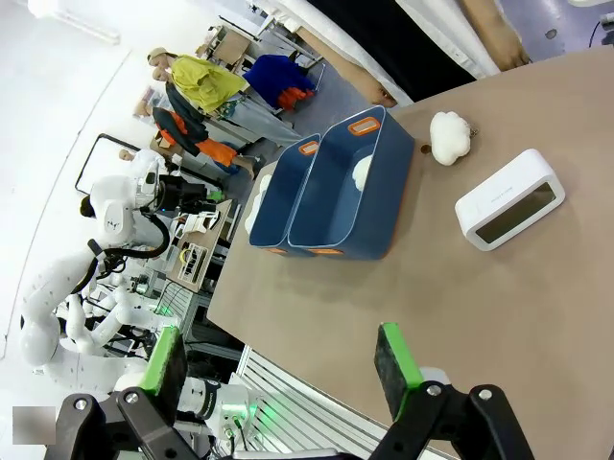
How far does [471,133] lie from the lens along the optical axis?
0.512m

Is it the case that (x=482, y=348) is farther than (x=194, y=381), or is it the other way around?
(x=194, y=381)

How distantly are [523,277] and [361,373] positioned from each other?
28.7cm

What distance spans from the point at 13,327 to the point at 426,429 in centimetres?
507.7

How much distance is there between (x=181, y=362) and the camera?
128 mm

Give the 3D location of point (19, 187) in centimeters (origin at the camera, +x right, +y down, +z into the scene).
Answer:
(-376.9, -64.4, 337.9)

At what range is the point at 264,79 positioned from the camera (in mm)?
3916

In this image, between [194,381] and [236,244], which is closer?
[194,381]

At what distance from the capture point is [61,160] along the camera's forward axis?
378.4 cm

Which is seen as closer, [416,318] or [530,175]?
[530,175]

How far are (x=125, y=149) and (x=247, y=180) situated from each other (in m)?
1.972

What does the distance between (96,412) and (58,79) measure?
5.497 metres

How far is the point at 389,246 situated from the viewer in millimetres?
576

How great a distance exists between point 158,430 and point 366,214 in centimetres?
48.5

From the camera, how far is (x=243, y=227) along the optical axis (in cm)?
122.3

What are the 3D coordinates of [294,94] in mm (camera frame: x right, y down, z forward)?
(-167, -1734, 3982)

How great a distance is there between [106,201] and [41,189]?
417.2cm

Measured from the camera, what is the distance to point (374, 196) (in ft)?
1.792

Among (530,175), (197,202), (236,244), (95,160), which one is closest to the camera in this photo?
(530,175)

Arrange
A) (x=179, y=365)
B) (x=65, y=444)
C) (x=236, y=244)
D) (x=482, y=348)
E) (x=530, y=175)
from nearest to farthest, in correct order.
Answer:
(x=65, y=444) < (x=179, y=365) < (x=530, y=175) < (x=482, y=348) < (x=236, y=244)

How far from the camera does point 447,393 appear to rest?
9.3cm

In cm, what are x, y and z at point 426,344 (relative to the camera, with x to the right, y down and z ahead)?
(16.3, 14.8, 44.0)

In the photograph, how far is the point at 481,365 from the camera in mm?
361
